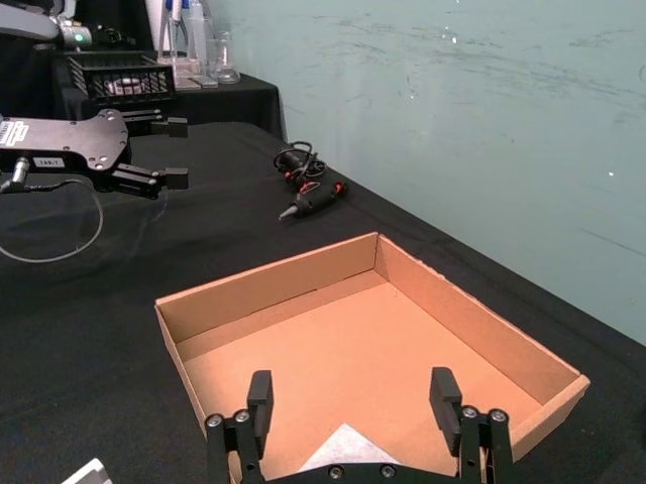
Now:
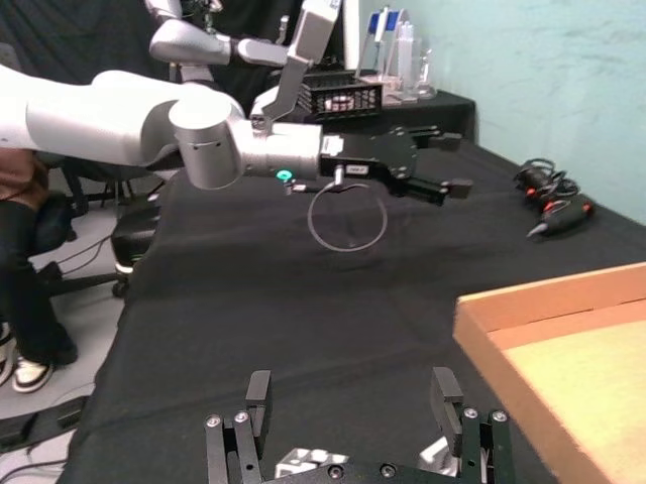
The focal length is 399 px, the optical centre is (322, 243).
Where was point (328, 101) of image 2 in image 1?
[110, 83]
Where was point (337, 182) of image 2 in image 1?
[16, 178]
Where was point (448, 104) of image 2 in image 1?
[249, 89]
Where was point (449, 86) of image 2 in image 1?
[254, 70]
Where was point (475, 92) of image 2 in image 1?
[276, 77]
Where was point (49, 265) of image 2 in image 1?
out of view
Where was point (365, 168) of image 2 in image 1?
[60, 161]
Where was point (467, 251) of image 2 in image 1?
[213, 242]
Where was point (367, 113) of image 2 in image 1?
[160, 98]
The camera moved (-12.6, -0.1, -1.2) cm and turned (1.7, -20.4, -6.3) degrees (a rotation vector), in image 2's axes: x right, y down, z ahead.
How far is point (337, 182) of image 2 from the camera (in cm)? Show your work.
In image 1: (16, 178)
Lens distortion: small
With the camera's turn undone = (16, 178) rotated by (-1.7, 20.4, 6.3) degrees = (206, 180)
Disparity in x = 206 - 337 = -131 px
Pixels from centre = 206 - 322 = -116 px
Depth = (focal length * move right - pixels from centre * move ahead) / disparity = (399 * (-12.6) - (-116) * (-1.2)) / (-131) = (-5027.4 - 139.2) / (-131) = -5166.6 / (-131) = 39.4 cm
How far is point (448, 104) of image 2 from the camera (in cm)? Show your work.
In image 1: (249, 89)
Lens distortion: small
With the camera's turn undone = (249, 89) rotated by (-1.7, 20.4, 6.3) degrees = (409, 102)
Disparity in x = 409 - 448 = -39 px
Pixels from centre = 409 - 322 = 87 px
Depth = (focal length * move right - pixels from centre * move ahead) / disparity = (399 * (-12.6) - 87 * (-1.2)) / (-39) = (-5027.4 - (-104.4)) / (-39) = -4923 / (-39) = 126.2 cm
